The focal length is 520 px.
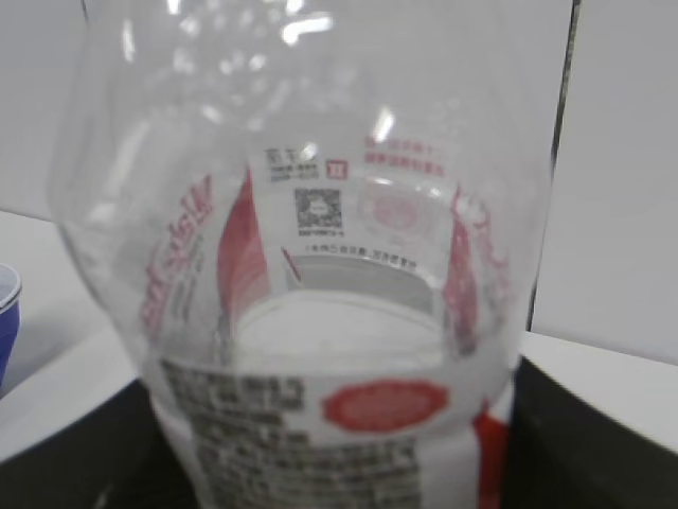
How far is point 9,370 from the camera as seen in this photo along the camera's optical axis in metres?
0.37

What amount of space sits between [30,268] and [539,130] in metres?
0.47

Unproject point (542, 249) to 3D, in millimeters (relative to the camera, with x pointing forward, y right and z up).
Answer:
(350, 135, -10)

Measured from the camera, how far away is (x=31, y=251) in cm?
53.2

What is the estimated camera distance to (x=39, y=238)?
0.56 metres

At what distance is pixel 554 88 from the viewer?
0.991 feet

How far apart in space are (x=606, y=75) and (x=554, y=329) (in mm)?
175

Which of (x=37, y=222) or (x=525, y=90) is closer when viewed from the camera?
(x=525, y=90)

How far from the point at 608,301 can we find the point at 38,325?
424 mm

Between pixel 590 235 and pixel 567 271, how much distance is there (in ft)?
0.10

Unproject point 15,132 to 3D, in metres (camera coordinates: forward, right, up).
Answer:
(0.539, -0.335, 0.106)

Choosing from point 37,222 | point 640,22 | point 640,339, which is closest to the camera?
point 640,22

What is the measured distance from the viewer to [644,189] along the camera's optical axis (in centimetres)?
30.5

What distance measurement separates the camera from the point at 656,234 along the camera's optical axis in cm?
31.3

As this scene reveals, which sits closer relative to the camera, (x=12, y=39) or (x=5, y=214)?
(x=12, y=39)

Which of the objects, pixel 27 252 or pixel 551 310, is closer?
pixel 551 310

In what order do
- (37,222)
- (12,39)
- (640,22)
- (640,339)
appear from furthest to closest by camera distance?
(37,222) → (12,39) → (640,339) → (640,22)

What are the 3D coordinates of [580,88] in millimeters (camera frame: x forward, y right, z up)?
(296, 135, 83)

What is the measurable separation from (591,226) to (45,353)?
38.9cm

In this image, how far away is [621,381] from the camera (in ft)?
1.09

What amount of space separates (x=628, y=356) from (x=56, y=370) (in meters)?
0.39

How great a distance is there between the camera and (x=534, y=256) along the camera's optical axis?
35.0 centimetres

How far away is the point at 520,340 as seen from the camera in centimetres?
36.9
